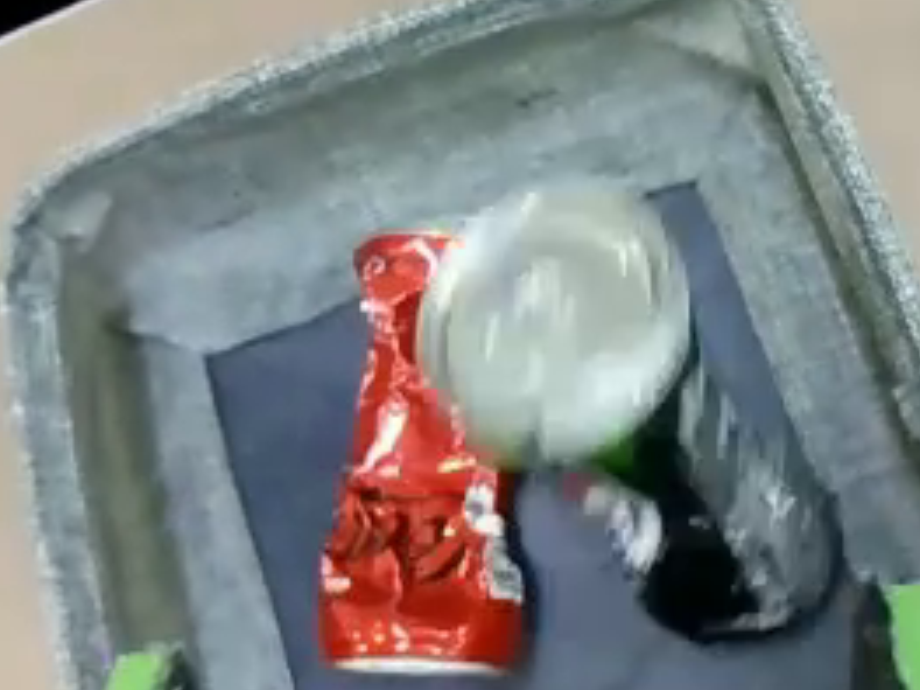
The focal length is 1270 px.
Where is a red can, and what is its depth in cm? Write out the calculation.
Location: (414, 481)
Edges: (419, 232), (419, 670)
Size in pixels = 670 − 232 = 438 px
Real size ≈ 11.5 cm
Distance from the camera = focal length × real size ÷ size in pixels = 1270 × 11.5 ÷ 438 = 33.3 cm
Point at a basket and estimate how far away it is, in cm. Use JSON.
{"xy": [816, 134], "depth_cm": 30.7}
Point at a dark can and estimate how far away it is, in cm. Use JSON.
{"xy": [624, 390], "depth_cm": 21.6}
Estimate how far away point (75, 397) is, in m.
0.337
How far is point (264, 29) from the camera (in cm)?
43.0
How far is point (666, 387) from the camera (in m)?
0.221
